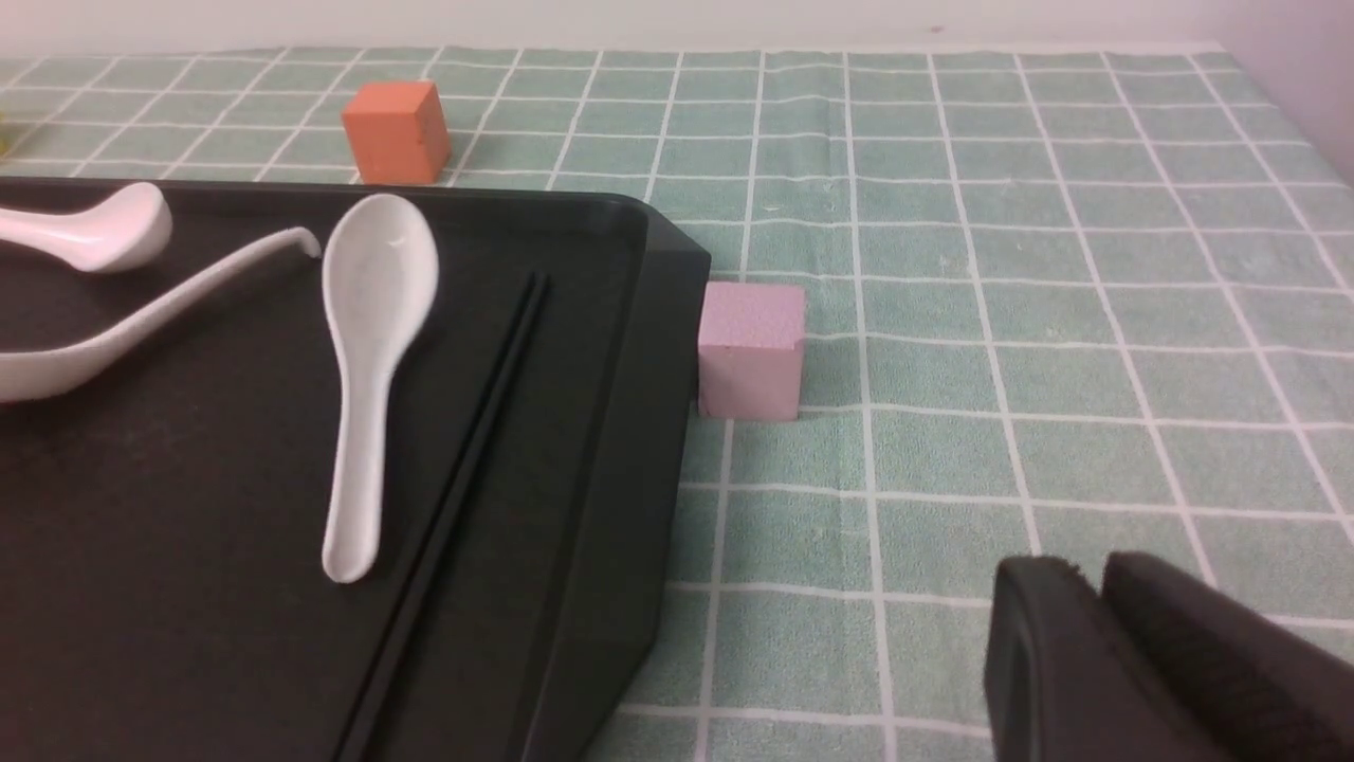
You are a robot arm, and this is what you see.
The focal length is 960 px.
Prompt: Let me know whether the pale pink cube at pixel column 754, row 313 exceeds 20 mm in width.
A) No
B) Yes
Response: B

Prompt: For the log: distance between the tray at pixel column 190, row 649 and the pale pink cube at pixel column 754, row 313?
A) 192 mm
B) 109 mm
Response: A

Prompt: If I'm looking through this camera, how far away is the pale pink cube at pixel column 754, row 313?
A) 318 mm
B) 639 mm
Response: A

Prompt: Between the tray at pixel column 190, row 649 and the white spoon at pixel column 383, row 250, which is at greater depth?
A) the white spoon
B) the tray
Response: A

